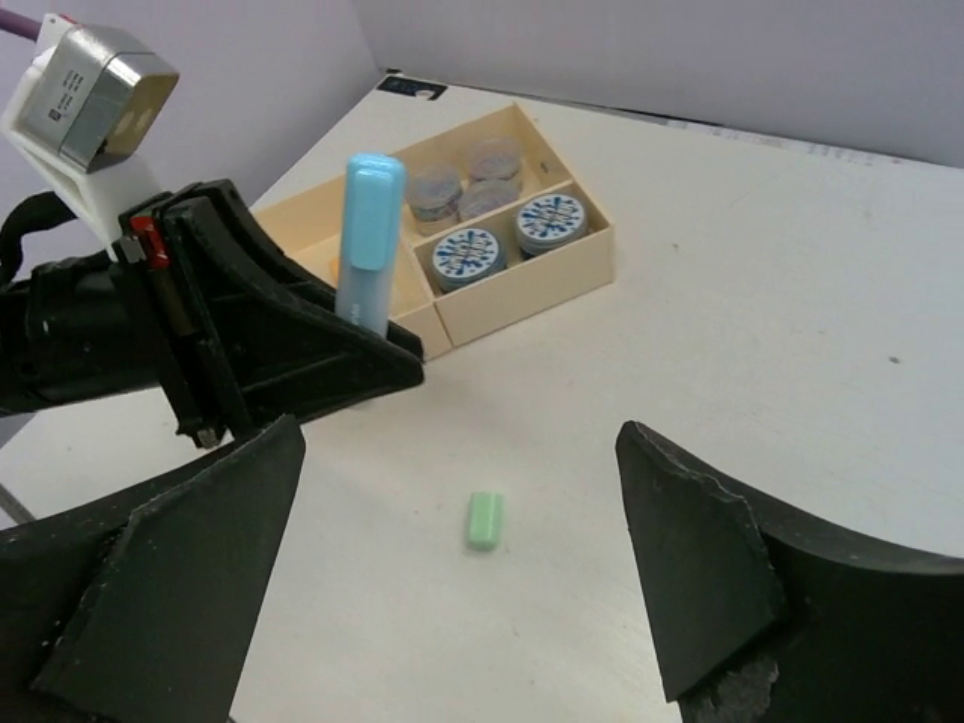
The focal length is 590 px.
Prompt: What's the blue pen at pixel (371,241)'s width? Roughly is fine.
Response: Maybe 2 cm.

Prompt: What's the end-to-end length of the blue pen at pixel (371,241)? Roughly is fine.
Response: I make the blue pen at pixel (371,241) about 7 cm.

